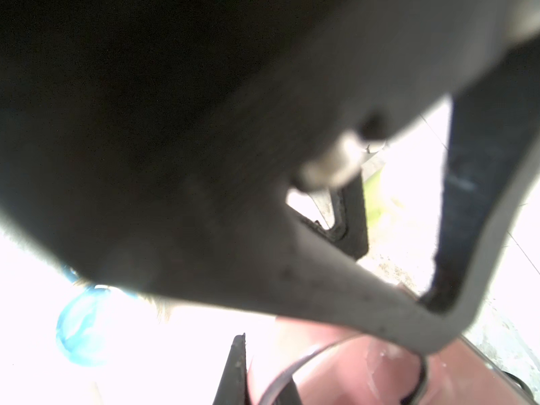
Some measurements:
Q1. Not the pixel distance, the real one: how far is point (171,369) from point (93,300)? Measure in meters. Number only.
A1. 0.151

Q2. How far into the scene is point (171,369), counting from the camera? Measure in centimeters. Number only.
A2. 26.8

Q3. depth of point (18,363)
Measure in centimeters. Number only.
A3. 23.1

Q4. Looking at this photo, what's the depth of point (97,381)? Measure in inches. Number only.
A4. 9.6

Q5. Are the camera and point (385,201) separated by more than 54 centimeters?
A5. No

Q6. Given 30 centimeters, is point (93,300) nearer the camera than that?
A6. Yes

